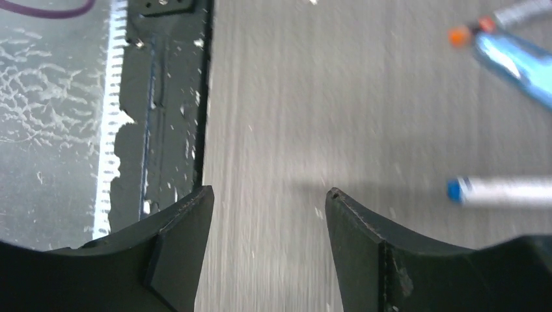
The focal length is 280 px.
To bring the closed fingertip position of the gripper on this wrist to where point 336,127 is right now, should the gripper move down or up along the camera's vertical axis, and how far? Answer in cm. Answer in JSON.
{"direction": "up", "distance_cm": 4.5}

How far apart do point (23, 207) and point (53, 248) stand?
7.4 centimetres

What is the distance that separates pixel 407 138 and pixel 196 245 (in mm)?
176

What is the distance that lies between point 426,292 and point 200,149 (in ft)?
0.822

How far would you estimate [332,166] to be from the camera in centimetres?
23.5

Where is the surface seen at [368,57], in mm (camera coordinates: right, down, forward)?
(78, -84, 230)

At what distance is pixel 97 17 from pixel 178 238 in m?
0.351

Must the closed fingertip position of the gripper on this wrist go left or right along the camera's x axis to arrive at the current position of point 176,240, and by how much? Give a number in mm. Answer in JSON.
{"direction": "left", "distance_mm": 30}

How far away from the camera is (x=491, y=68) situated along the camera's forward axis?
202mm

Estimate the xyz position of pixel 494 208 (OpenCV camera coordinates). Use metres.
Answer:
(0.157, 0.035, 0.196)

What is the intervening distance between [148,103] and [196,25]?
9.5cm

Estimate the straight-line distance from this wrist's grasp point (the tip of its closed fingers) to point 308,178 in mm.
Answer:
98

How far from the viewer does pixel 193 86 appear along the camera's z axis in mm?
283

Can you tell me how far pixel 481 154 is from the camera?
201 millimetres

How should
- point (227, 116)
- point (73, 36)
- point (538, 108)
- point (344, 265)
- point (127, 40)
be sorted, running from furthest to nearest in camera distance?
point (73, 36)
point (127, 40)
point (227, 116)
point (538, 108)
point (344, 265)

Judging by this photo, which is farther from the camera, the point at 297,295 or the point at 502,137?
the point at 297,295

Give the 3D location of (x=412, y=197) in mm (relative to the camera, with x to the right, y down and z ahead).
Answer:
(107, 29, 214)

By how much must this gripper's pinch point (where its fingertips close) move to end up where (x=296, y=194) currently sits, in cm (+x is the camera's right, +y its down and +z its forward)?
(2.4, 1.2, 9.5)

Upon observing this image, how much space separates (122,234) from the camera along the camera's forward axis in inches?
3.33

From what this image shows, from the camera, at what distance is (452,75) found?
210 mm

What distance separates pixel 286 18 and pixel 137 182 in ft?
0.731

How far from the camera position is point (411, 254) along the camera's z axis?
59 mm

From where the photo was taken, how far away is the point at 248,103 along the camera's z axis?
264 mm

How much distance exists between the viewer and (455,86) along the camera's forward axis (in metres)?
0.209

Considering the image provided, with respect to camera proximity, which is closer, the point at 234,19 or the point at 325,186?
the point at 325,186

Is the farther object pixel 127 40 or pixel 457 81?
pixel 127 40

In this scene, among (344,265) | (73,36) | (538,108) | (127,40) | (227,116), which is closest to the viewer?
(344,265)
